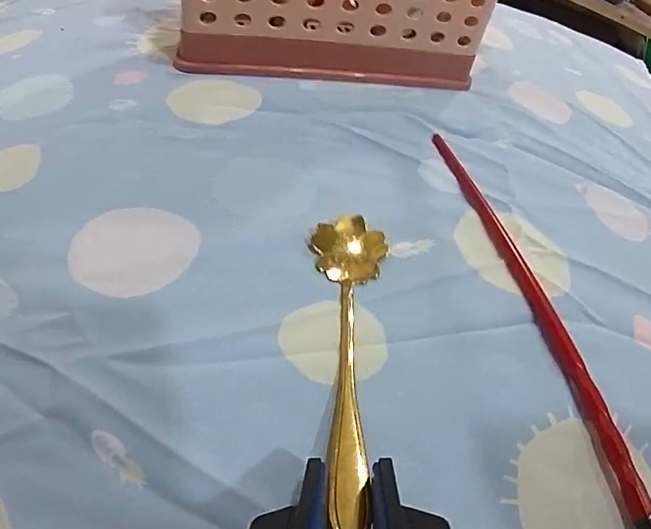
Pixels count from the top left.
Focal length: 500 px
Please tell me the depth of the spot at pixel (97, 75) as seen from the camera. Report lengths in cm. The spot at pixel (97, 75) sits about 25.4cm away.
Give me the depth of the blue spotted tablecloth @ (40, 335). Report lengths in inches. Roughly 5.5in.
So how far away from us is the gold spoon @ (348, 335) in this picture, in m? Roughly 0.160m from the viewpoint.
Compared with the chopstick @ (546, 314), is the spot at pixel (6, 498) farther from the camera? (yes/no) no
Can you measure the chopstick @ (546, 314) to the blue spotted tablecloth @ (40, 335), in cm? I'd say 18.0cm.
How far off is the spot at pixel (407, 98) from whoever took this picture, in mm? I'd estimate 273mm.
